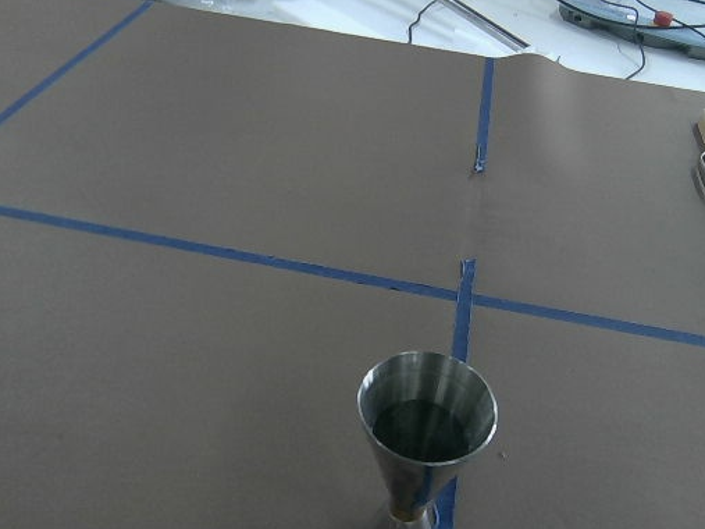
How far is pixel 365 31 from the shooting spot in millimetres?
1021

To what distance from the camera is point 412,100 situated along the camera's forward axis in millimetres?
639

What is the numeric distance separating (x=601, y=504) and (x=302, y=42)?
0.58m

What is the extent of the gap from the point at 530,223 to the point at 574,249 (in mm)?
41

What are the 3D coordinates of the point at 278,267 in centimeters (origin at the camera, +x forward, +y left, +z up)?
(44.1, 5.0, -0.2)

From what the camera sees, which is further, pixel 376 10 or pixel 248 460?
pixel 376 10

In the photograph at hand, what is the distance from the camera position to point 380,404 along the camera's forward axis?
236 millimetres

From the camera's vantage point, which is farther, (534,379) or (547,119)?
(547,119)

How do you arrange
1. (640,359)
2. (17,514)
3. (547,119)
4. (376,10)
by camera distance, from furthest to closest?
1. (376,10)
2. (547,119)
3. (640,359)
4. (17,514)

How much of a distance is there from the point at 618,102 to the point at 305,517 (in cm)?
55.3

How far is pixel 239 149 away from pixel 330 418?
0.929 feet

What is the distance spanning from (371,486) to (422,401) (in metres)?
0.10

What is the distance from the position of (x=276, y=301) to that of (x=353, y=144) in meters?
0.21

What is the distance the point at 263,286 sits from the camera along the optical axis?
427 millimetres

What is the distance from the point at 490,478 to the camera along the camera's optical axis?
32.8 centimetres

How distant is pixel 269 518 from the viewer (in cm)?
30.4

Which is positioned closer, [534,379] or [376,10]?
[534,379]

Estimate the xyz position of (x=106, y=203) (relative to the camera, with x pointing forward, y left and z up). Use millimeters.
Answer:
(484, 181, 44)

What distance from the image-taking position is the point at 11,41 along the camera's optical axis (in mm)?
676

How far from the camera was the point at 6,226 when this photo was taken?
1.502ft

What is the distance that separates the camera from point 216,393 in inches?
14.15

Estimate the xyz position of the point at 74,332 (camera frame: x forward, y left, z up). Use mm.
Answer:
(388, 164, -40)

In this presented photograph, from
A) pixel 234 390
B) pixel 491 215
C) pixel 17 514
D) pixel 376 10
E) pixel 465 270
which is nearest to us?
pixel 17 514
